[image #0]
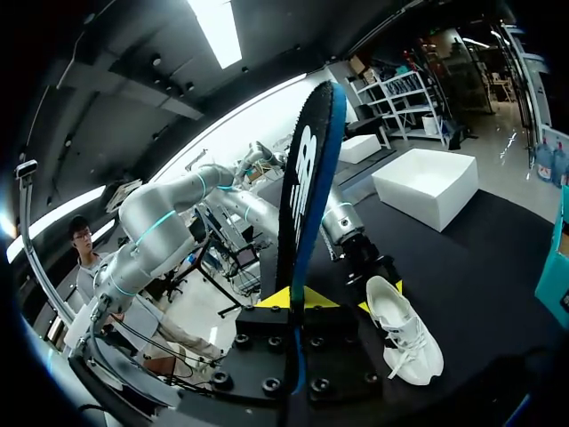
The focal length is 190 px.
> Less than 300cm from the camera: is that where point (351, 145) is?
yes
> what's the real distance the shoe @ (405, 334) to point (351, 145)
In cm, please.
I'd say 147cm.
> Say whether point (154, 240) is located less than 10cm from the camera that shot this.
no
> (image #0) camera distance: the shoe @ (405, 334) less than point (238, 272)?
yes
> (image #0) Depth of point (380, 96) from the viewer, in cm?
Looks like 367cm.
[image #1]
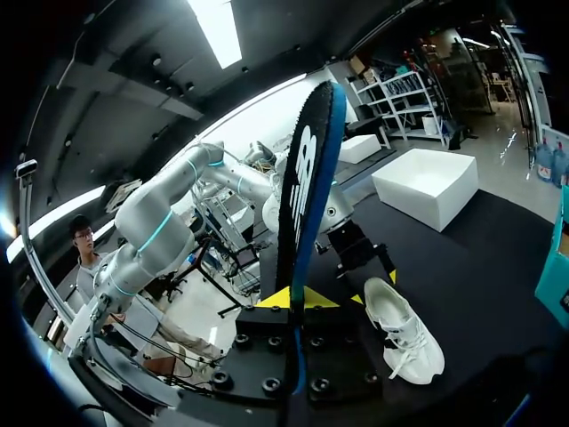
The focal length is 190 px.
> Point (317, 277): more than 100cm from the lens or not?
no
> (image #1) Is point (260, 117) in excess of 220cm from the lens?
yes
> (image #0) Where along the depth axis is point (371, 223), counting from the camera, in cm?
Around 73cm.
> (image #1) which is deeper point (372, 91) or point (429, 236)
Point (372, 91), it's more distant.
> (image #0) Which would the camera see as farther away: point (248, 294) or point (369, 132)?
Point (369, 132) is deeper.
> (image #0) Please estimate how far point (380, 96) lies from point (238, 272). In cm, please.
The distance is about 493cm.
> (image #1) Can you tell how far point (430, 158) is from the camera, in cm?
The camera is 65cm from point (430, 158).
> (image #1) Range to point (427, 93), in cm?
That's 203cm.
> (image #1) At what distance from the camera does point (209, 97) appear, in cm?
359cm, roughly.
